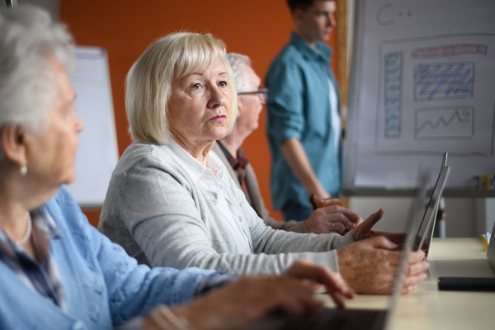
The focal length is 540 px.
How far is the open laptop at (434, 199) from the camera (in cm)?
123.5
